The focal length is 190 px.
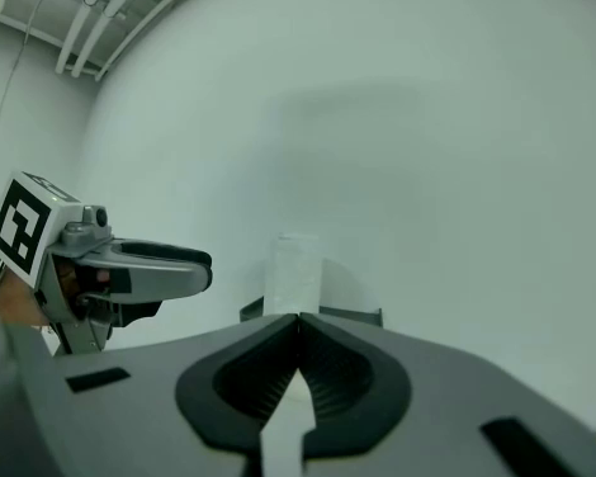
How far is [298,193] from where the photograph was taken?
28.4 centimetres

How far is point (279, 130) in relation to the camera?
0.293 m

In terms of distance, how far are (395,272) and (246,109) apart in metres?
0.382

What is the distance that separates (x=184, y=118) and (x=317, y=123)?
14.27 inches

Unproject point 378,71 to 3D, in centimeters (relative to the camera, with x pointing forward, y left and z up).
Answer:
(22.9, -13.1, 26.6)

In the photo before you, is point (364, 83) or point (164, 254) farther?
point (364, 83)

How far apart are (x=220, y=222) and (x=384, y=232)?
281 mm

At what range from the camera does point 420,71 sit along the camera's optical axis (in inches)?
8.07

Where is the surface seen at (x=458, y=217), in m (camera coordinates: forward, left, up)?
(0.208, -0.211, 0.023)

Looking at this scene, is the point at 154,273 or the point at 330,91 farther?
the point at 330,91

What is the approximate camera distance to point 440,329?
22.0 cm

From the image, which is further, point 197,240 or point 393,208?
point 197,240

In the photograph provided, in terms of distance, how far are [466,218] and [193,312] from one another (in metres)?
0.517

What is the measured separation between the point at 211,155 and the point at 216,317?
32.8 cm

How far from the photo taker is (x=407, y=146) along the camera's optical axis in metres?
0.225

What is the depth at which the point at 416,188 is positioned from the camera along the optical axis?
0.226 m

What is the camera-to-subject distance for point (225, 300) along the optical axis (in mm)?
344

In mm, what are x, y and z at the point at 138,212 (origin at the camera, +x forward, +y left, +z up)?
(465, 467, 67)

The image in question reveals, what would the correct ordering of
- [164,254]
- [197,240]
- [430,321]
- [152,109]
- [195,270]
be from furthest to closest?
1. [152,109]
2. [197,240]
3. [430,321]
4. [164,254]
5. [195,270]

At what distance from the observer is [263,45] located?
304 millimetres

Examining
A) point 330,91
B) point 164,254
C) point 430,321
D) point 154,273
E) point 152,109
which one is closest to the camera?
point 154,273

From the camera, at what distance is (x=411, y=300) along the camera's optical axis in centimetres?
23.4

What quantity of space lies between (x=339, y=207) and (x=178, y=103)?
52.8 centimetres
